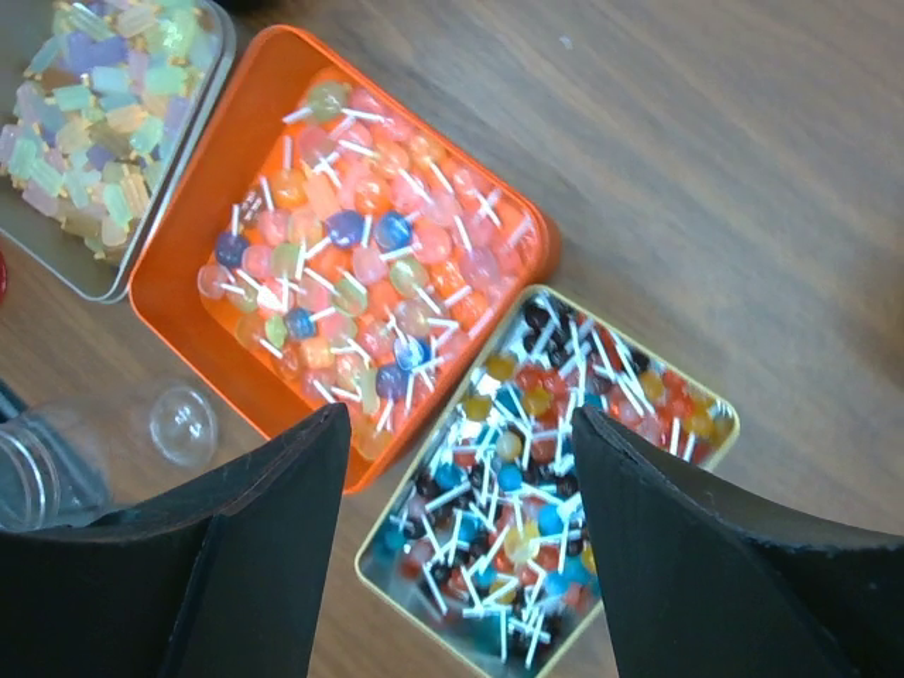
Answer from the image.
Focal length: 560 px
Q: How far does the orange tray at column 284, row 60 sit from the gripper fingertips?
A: 0.245 m
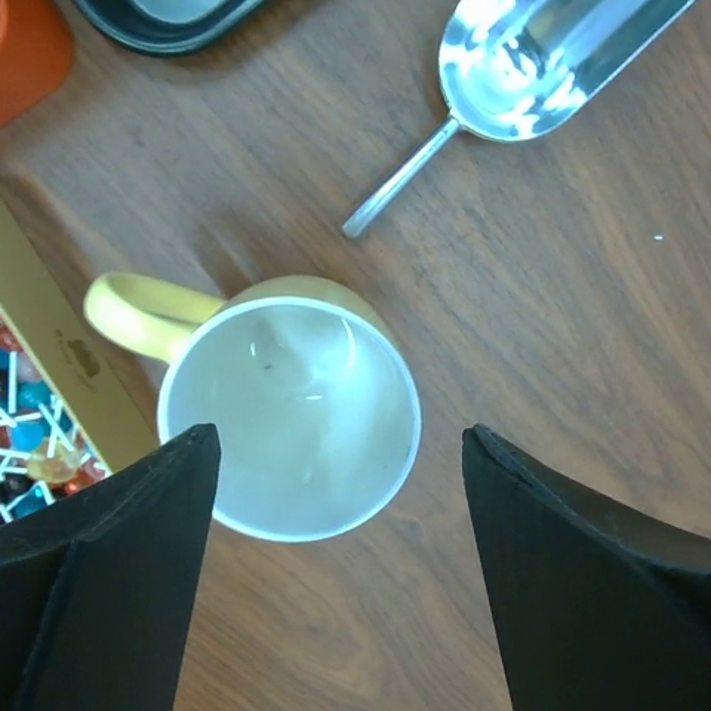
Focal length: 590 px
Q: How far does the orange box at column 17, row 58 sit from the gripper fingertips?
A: 0.184 m
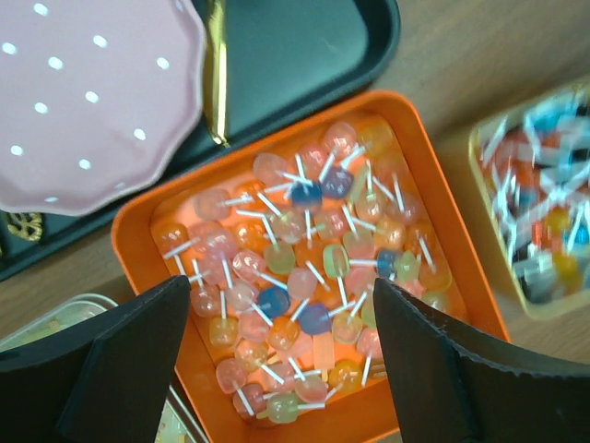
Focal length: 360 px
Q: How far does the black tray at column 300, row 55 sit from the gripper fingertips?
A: 0.167 m
